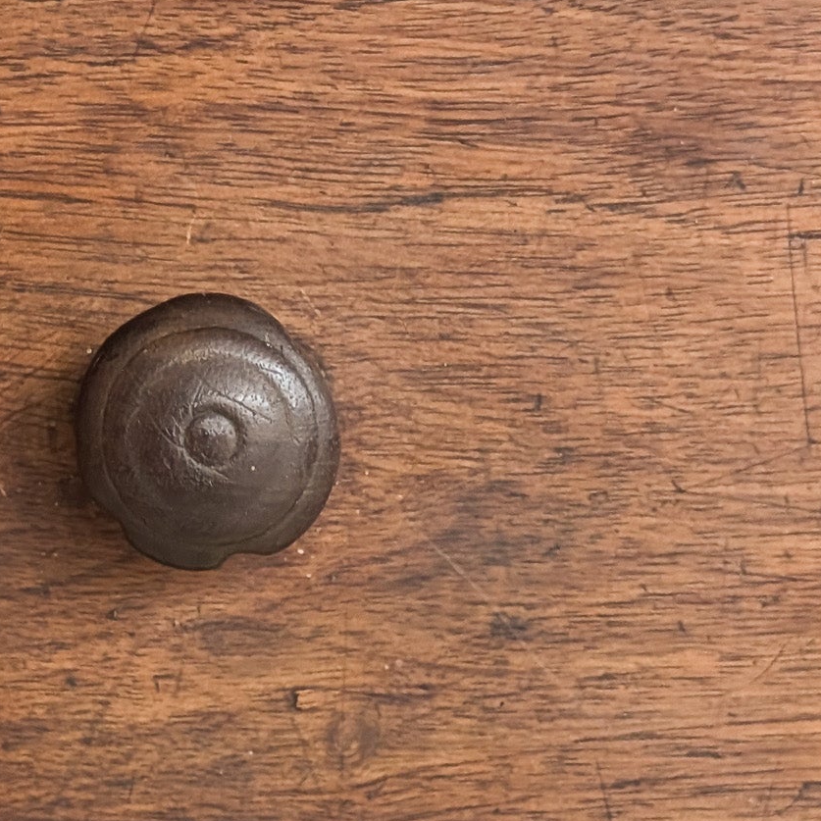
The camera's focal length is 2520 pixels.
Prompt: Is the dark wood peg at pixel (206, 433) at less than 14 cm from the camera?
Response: No

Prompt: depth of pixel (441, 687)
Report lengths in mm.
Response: 301

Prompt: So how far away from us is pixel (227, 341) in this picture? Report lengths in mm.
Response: 284

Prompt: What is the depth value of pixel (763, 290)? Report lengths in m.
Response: 0.30

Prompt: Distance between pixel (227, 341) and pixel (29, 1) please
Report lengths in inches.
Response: 2

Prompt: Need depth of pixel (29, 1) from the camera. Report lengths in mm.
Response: 301

